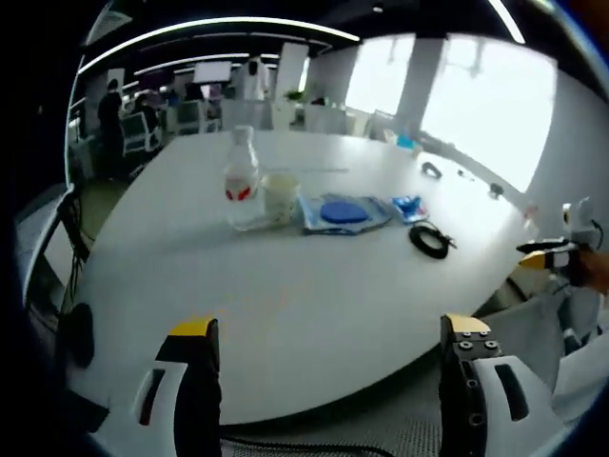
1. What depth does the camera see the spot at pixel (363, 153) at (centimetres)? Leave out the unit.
91.4
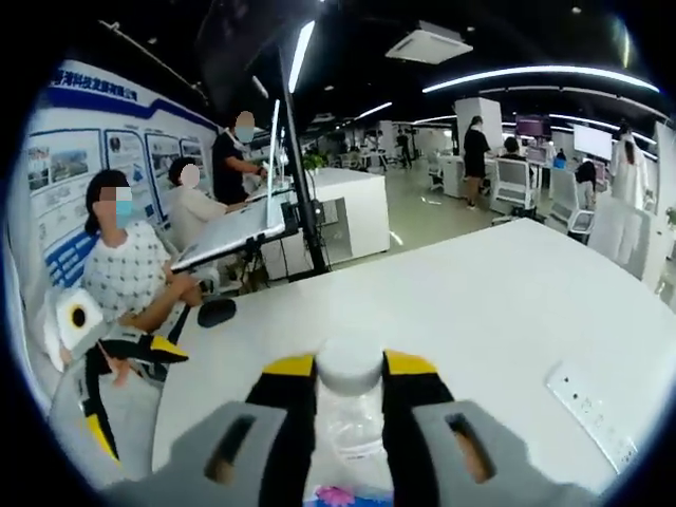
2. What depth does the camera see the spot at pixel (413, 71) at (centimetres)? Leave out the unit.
311.0
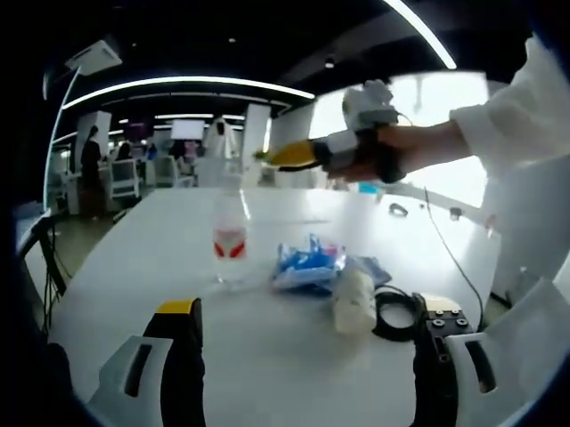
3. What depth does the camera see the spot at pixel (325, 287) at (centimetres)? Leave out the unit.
31.5
